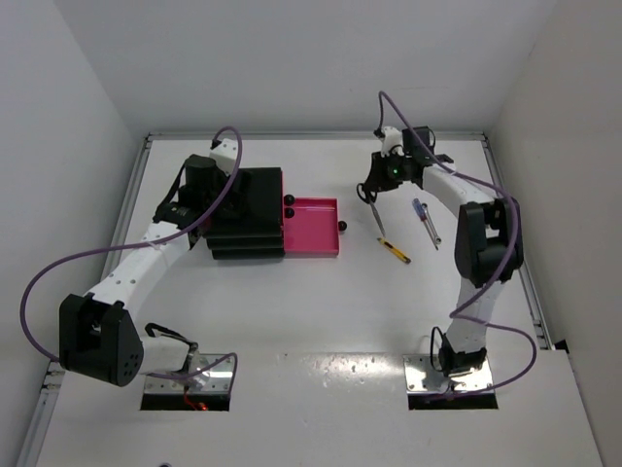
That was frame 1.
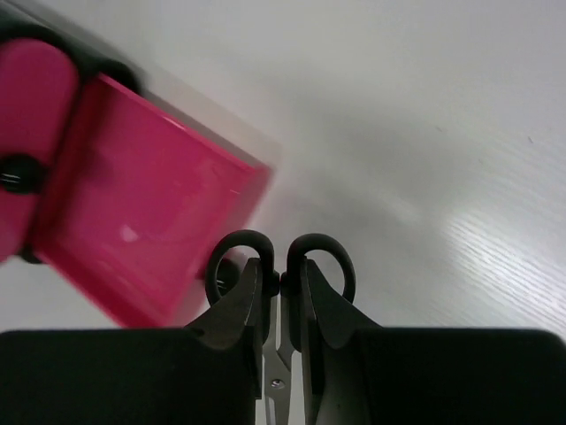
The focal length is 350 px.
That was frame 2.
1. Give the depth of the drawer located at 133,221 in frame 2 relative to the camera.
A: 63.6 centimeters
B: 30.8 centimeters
B
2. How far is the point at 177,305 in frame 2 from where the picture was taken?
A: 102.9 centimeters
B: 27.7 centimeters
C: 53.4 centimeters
B
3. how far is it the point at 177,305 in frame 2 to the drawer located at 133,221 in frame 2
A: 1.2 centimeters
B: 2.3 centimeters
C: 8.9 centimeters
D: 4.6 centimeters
C
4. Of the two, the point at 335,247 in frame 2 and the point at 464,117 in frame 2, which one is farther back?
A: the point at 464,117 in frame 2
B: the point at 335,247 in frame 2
A
